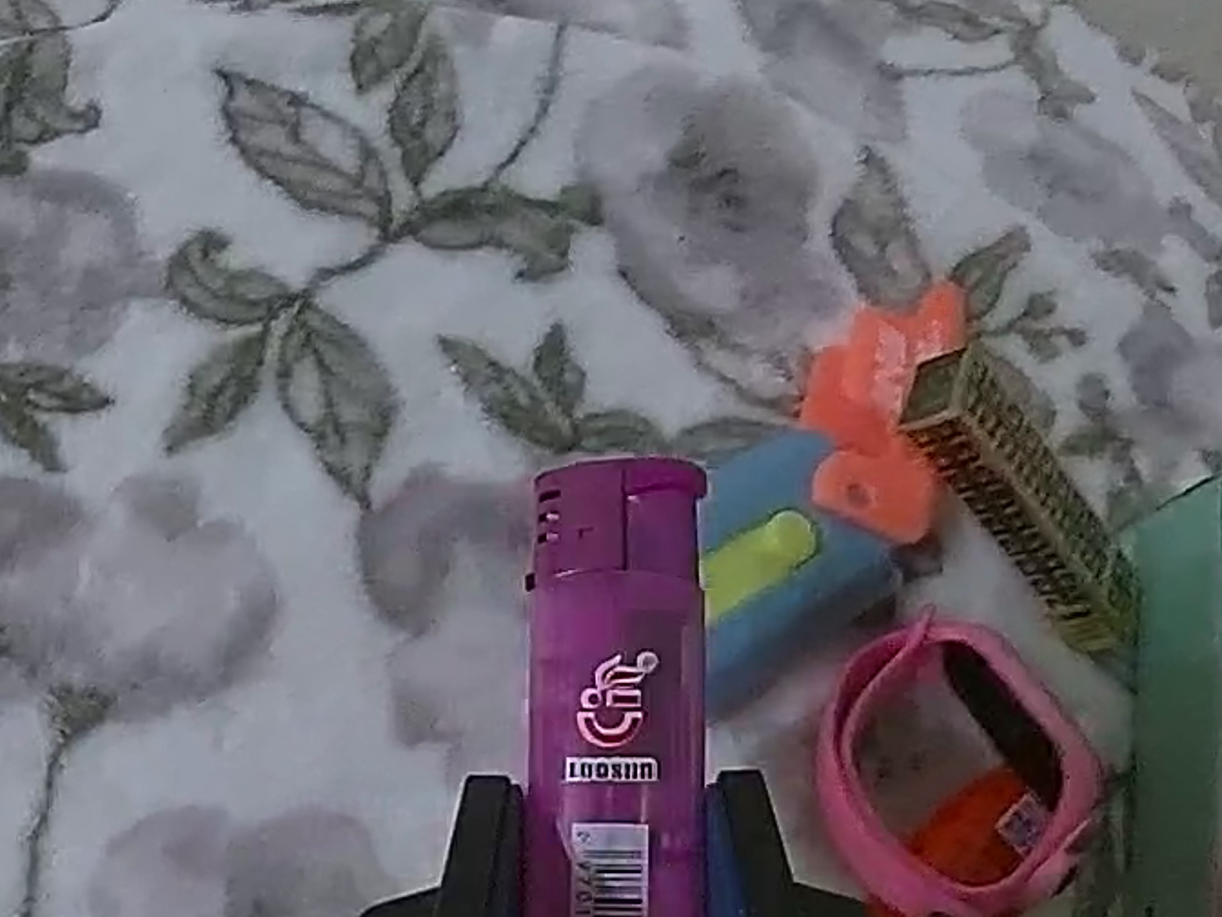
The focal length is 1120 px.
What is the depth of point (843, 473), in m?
0.215
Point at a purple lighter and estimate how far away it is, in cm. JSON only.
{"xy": [609, 591], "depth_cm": 12.3}
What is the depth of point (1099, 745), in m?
0.236
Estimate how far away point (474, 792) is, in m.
0.117
